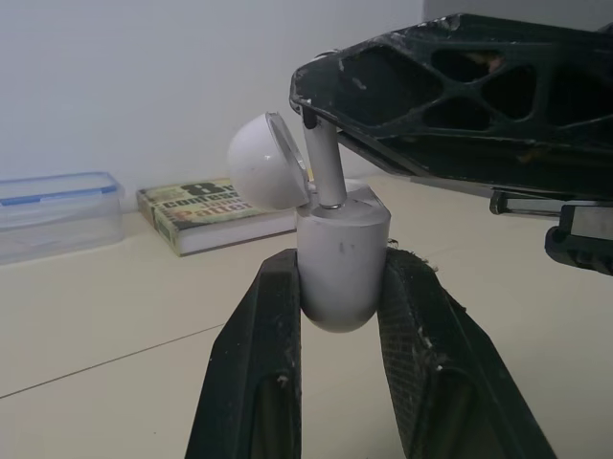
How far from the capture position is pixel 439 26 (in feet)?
0.21

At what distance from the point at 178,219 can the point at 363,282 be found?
408 millimetres

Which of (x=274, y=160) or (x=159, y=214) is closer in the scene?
(x=274, y=160)

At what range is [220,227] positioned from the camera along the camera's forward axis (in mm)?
444

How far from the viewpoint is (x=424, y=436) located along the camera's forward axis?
63 millimetres

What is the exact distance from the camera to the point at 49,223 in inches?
16.49

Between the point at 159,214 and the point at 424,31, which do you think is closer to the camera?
the point at 424,31

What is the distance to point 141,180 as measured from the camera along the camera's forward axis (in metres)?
0.59

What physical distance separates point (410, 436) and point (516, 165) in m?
0.05

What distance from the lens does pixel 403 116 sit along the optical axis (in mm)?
65

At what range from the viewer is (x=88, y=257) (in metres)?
0.43

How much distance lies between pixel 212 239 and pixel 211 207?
0.07 meters

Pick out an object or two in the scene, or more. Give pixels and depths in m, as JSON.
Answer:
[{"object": "white earbud case", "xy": [342, 251], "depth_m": 0.077}]

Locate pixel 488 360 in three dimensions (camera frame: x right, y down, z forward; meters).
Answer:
(0.030, 0.021, 0.061)

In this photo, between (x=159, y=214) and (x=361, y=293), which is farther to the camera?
(x=159, y=214)

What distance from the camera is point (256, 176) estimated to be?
0.246 ft

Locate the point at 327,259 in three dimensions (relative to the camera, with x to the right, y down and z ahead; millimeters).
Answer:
(4, 6, 79)
